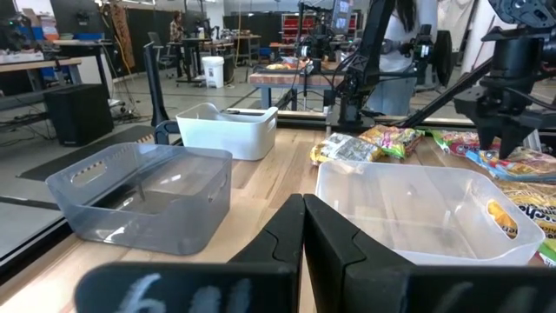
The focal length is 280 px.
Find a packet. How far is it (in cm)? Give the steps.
Position in the image: (396, 139)
Opposite edges: (359, 137), (416, 144)
Size in the image = sqrt((416 - 359)^2 + (144 - 137)^2) = 57 px
Actual size: about 12.6 cm
Depth = focal length * actual size / size in the image = 280 * 12.6 / 57 = 61.9 cm
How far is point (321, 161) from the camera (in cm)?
52.3
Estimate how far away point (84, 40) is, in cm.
363.7
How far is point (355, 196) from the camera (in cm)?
42.2
